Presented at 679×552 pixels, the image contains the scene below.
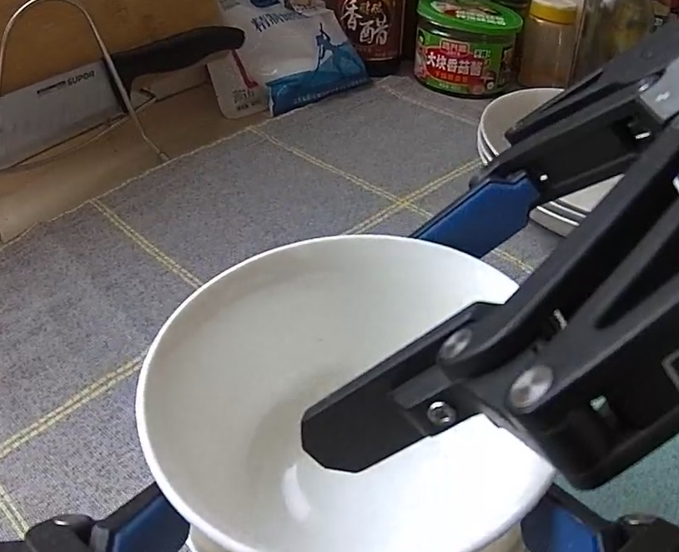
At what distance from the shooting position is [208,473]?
15.2 cm

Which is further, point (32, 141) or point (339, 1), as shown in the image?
point (339, 1)

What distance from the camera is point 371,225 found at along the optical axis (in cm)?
39.9

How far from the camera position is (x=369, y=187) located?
17.14 inches

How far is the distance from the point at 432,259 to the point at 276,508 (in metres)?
0.084

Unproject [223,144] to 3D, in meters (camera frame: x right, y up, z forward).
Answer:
(-0.092, 0.105, 0.483)

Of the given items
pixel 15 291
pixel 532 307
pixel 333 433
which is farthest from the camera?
pixel 15 291

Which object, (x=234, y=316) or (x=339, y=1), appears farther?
(x=339, y=1)

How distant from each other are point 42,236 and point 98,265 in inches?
2.29

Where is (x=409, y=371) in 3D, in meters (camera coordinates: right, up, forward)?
(0.013, -0.018, 0.119)

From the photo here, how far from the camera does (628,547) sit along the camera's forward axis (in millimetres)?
85

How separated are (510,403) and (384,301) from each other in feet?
0.356

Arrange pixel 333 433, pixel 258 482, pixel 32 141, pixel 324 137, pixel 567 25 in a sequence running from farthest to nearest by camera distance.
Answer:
1. pixel 567 25
2. pixel 324 137
3. pixel 32 141
4. pixel 258 482
5. pixel 333 433

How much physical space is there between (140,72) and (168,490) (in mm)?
390

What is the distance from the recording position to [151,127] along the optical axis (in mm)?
515

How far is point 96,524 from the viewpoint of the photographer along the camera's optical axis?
105 mm

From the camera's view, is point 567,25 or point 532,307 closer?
point 532,307

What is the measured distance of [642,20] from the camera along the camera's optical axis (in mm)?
512

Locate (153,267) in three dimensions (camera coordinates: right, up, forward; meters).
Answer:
(-0.111, 0.006, 0.362)

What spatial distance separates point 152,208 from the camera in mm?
413

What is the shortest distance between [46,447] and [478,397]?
23.4 centimetres

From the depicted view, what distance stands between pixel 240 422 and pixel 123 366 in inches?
5.89

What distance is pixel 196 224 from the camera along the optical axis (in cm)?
39.6
